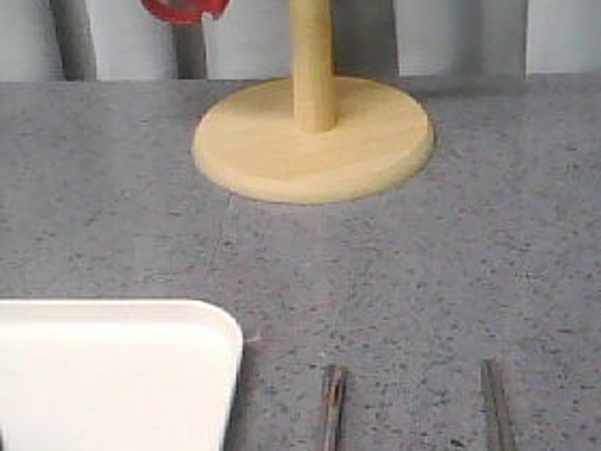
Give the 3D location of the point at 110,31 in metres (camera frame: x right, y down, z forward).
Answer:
(-0.133, -0.137, 0.744)

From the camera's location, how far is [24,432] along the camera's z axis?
45.4 cm

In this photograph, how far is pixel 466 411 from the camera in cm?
45.1

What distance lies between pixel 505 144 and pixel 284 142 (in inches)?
5.33

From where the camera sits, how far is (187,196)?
611mm

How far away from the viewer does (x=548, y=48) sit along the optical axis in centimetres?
71.5

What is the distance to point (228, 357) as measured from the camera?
48.3 centimetres

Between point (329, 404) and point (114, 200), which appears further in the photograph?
point (114, 200)

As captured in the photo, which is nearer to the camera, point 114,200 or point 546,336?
point 546,336

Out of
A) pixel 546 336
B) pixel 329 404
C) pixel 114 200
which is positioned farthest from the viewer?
pixel 114 200

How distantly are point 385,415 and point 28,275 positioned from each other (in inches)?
8.23

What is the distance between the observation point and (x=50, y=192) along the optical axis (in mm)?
621

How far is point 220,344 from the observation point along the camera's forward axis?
49.1cm

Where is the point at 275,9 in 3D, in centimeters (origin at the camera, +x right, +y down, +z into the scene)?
(-1.7, -15.0, 72.9)

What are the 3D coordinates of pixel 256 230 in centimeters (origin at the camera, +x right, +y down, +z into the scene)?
(-2.4, 0.3, 57.7)

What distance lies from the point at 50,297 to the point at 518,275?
9.24 inches

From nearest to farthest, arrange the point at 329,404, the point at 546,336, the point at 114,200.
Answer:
the point at 329,404, the point at 546,336, the point at 114,200

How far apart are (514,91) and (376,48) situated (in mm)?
106

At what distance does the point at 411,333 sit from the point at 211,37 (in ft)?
1.09

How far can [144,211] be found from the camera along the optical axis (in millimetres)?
600

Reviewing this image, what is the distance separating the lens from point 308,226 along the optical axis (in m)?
0.58

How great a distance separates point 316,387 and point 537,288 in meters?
0.13
